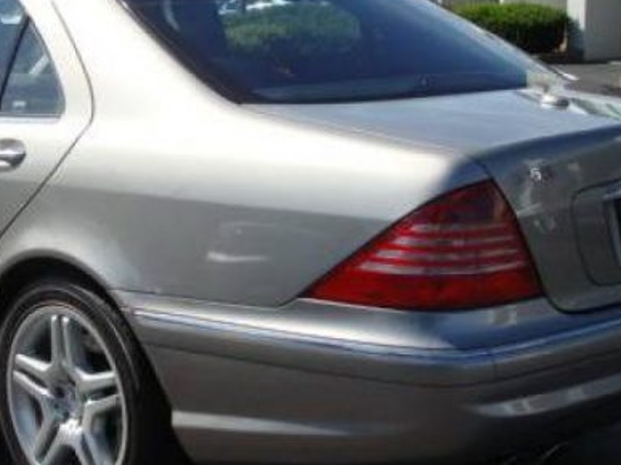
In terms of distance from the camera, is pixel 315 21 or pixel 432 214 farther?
pixel 315 21

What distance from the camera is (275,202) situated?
134 inches

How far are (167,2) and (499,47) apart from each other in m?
1.20

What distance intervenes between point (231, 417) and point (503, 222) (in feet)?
2.75

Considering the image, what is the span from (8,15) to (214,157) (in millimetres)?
1138

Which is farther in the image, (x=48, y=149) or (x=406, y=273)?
(x=48, y=149)

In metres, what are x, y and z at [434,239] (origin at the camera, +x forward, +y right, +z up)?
(3.25, 0.28, -0.02)

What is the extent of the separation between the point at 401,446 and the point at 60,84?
151cm

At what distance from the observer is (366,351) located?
3.26m

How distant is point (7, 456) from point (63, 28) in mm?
1508

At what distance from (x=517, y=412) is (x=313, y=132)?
2.75 ft

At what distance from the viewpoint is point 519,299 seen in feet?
10.9

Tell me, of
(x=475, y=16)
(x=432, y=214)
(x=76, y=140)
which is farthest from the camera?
(x=475, y=16)

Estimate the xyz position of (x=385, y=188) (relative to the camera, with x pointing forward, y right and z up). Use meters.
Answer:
(3.28, 0.17, 0.10)

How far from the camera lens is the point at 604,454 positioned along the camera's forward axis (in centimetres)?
468

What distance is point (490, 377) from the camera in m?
3.22

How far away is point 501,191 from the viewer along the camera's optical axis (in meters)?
3.31

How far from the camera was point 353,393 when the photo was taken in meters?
3.29

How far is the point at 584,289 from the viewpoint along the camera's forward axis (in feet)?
11.4

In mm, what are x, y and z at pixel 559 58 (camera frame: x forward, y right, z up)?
(24229, 4223, 2969)

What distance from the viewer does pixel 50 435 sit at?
4.02 metres

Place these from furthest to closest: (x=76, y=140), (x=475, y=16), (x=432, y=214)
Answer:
1. (x=475, y=16)
2. (x=76, y=140)
3. (x=432, y=214)

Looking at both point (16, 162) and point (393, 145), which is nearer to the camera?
point (393, 145)
